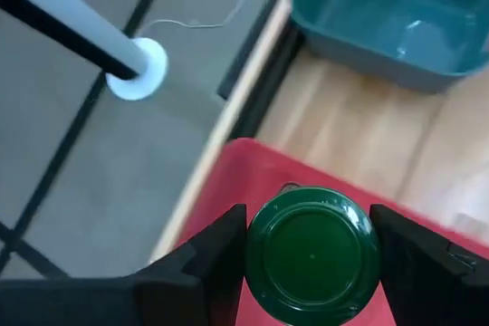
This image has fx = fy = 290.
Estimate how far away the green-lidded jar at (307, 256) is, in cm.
9.0
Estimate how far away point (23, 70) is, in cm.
136.8
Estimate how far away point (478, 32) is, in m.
0.241
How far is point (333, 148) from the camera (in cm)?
26.6
